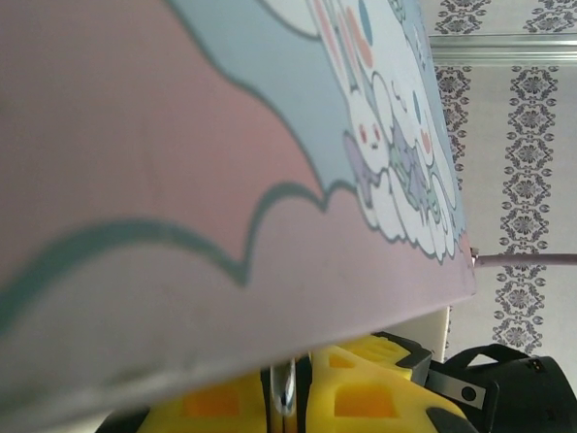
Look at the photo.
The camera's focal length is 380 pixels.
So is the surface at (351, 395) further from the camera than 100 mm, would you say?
No
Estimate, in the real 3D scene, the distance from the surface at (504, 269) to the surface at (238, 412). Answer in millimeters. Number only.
655
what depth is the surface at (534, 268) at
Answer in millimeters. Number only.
605
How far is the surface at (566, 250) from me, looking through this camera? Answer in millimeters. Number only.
599
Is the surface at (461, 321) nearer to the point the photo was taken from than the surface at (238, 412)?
No
